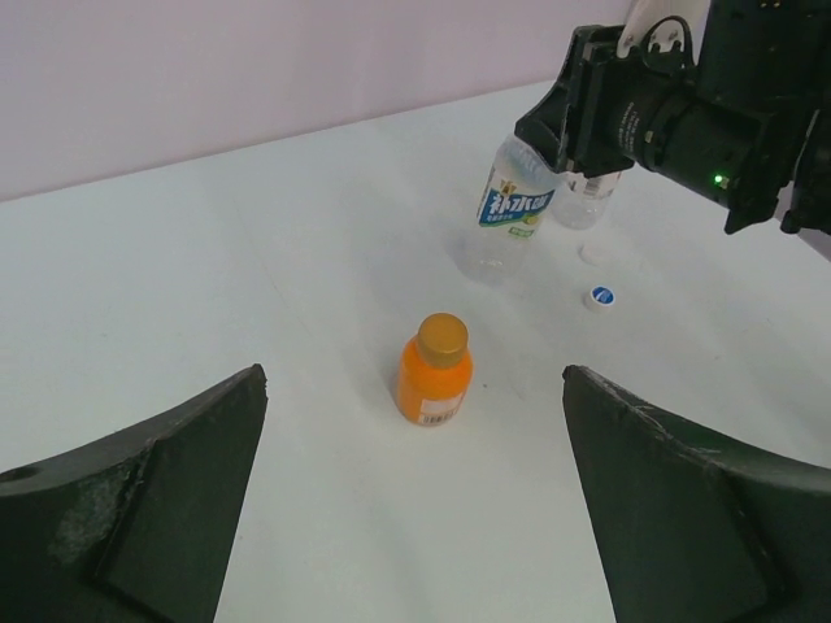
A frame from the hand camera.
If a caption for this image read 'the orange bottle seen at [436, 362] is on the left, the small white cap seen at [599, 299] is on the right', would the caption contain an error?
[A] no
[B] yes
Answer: A
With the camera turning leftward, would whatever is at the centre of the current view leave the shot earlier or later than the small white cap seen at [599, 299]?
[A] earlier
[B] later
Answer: B
